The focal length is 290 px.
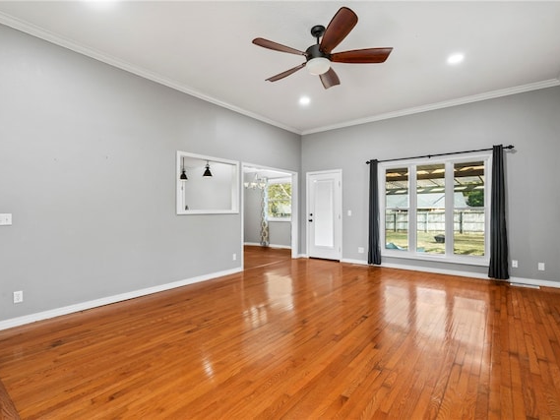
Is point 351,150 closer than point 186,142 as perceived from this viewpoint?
No

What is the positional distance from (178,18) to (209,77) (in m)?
1.33

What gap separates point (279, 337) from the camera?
279 cm

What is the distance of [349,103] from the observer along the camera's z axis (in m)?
5.50

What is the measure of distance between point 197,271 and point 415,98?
16.2ft

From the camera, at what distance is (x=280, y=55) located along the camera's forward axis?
3.73 metres

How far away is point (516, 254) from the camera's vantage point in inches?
196

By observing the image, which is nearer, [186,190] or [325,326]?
[325,326]

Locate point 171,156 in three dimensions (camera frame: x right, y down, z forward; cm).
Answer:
(-170, -83, 449)

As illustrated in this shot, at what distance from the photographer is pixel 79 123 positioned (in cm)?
347

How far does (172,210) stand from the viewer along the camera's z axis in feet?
14.7

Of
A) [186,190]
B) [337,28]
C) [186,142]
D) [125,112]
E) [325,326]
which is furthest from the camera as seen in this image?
[186,190]

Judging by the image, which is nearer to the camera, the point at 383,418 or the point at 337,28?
the point at 383,418

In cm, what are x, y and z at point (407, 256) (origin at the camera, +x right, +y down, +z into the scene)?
(259, 94, 597)

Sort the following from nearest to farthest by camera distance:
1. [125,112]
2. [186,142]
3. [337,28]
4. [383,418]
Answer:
[383,418], [337,28], [125,112], [186,142]

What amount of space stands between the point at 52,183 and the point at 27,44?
1.51 meters

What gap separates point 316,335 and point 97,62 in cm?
422

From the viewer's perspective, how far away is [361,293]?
14.1ft

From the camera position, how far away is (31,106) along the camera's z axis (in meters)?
3.11

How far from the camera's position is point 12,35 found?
299 centimetres

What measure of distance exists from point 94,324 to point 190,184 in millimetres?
3235

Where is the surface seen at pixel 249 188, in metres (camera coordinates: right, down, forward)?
(-1.08, -0.76, 10.15)

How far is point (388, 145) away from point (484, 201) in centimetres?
205
